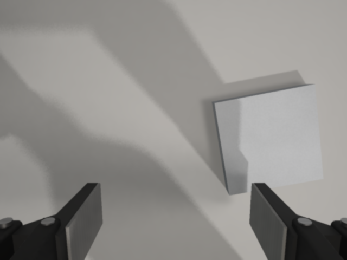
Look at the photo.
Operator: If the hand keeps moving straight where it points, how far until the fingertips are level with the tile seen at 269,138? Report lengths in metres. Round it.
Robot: 0.01 m
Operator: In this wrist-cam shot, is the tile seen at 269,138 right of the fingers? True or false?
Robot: true
